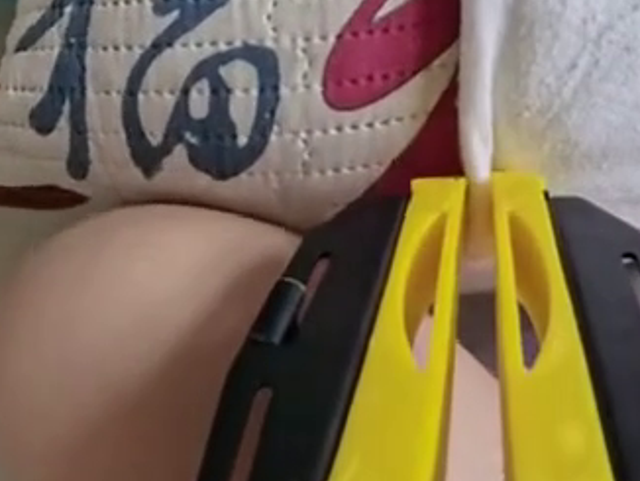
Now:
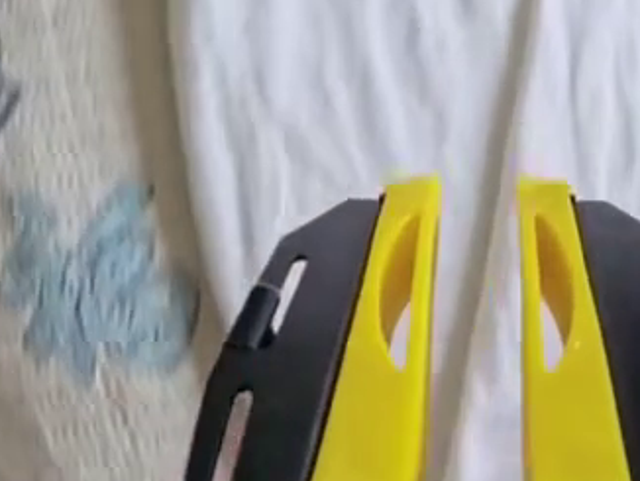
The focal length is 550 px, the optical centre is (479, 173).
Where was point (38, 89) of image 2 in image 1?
out of view
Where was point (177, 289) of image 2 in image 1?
out of view
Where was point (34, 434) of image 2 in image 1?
out of view
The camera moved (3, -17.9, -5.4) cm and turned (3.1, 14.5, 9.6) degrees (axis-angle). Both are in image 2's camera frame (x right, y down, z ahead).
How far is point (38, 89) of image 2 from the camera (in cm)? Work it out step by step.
Same point in image 1: out of view, so can't triangulate
Depth by eye: about 16.9 cm
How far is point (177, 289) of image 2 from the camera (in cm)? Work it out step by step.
Same point in image 1: out of view, so can't triangulate
Depth by eye: about 19.0 cm
